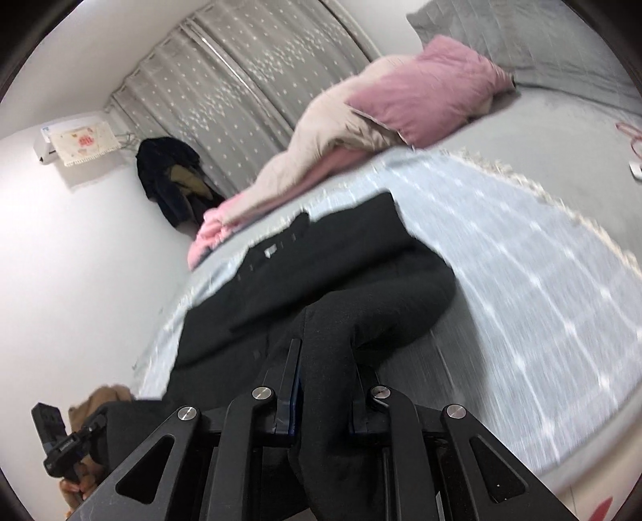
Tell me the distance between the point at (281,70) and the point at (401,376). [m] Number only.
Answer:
2.469
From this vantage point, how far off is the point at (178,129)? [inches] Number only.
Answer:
70.8
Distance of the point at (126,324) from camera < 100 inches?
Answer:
Yes.
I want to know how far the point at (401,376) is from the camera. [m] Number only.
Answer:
0.238
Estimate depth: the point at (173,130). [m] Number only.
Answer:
1.794
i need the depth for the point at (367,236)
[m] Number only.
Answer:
0.386
